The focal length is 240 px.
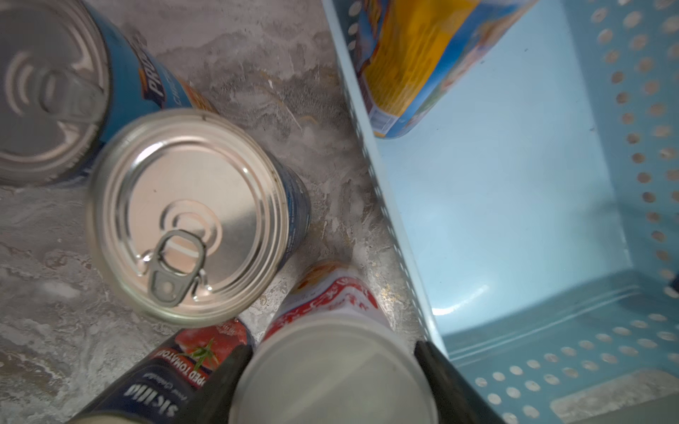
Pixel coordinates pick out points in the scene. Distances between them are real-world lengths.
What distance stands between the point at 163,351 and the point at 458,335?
9.06 inches

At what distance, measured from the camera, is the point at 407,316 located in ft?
0.70

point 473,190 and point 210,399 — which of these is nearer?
point 210,399

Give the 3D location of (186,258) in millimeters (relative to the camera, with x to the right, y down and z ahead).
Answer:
(-64, 17, 103)

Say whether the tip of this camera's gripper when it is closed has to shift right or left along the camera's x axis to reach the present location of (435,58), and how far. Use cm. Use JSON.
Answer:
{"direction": "right", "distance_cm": 4.2}

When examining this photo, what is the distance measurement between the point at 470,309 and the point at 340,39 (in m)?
0.22

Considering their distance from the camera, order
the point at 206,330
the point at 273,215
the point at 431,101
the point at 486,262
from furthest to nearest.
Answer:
the point at 486,262, the point at 206,330, the point at 431,101, the point at 273,215

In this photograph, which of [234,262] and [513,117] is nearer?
[234,262]

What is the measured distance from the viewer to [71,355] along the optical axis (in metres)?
0.22

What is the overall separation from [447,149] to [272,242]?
17.1 cm

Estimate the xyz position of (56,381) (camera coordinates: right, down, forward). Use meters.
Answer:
(-0.257, 0.143, 0.219)

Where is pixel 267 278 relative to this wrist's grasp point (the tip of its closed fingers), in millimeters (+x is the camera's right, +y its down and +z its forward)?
(-28, -26, 6)

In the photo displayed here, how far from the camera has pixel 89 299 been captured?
21.4cm

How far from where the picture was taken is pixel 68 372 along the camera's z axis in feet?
0.72

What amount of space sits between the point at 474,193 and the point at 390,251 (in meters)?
0.09

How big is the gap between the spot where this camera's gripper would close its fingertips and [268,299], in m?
0.13

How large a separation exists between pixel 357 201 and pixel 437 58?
12.1cm

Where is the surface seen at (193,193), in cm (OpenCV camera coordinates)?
(-5.9, -0.9, 10.1)

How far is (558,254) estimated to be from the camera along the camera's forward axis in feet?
0.68

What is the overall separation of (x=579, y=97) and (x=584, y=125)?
0.074ft

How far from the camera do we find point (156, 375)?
13.6 cm

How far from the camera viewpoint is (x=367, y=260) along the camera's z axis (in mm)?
209

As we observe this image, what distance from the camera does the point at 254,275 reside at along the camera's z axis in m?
0.10

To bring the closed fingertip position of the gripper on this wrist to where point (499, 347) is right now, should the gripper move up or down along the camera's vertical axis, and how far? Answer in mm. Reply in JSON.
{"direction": "down", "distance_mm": 57}

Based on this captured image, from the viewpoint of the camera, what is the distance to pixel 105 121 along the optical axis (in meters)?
0.10

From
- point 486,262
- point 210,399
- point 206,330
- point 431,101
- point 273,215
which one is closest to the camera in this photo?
point 210,399

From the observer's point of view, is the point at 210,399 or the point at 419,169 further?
the point at 419,169
